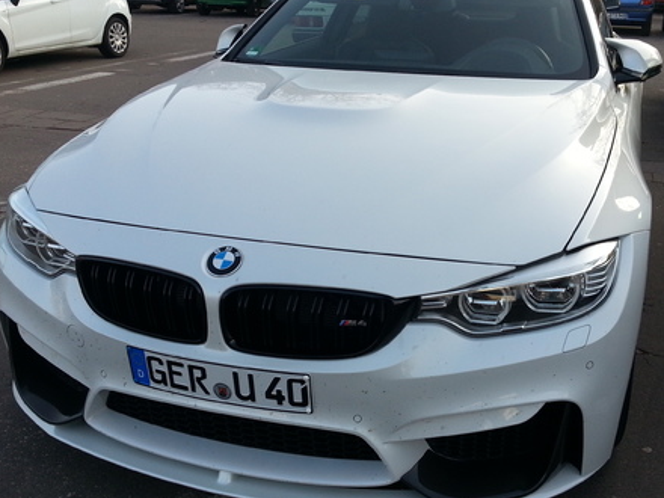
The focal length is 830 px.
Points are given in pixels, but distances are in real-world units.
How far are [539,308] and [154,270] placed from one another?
1.02 m

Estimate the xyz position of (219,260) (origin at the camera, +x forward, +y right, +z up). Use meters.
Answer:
(2.21, -0.29, -0.03)

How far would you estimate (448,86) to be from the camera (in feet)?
10.9

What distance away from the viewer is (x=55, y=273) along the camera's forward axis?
245cm

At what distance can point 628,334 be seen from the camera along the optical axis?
225 cm

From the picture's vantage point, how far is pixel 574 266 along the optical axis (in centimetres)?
218

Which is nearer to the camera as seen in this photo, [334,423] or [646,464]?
[334,423]

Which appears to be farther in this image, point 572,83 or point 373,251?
point 572,83

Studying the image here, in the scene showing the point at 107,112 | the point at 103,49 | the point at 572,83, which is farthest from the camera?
the point at 103,49

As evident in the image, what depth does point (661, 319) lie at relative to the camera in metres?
3.89

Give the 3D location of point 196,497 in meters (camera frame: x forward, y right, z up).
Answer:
(2.64, -0.42, -0.77)

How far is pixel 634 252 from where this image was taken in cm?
234

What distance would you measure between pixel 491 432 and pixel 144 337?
960 mm

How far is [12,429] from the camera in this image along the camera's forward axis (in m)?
2.98

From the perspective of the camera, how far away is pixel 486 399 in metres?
2.10

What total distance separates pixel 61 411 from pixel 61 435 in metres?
0.07

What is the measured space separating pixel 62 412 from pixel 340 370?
0.92 metres

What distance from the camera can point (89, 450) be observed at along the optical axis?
95.8 inches

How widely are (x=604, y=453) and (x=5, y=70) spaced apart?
1111 cm

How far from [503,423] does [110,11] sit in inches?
463

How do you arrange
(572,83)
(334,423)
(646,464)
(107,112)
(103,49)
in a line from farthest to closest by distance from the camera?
(103,49)
(107,112)
(572,83)
(646,464)
(334,423)

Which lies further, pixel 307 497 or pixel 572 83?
pixel 572 83

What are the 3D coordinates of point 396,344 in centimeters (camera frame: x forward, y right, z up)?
(210, 16, -24)
